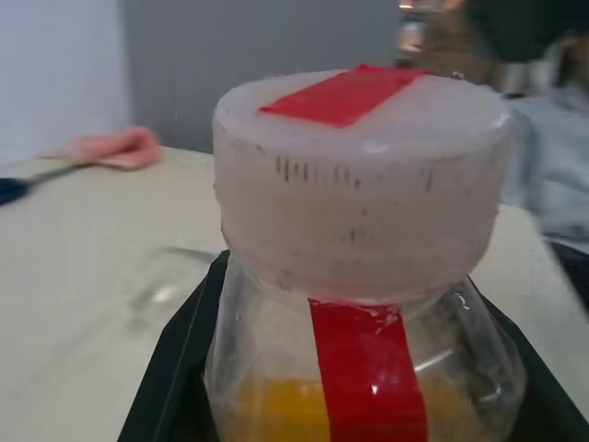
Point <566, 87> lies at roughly 78.8 cm from the camera.
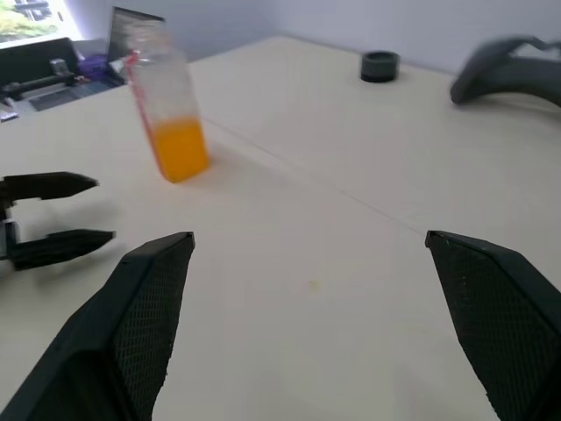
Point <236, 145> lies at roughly 43.7 cm from the camera.
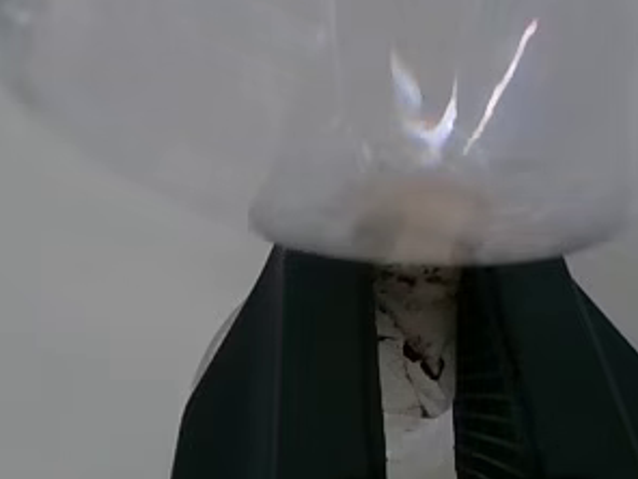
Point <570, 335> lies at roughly 7.1 cm from the camera.
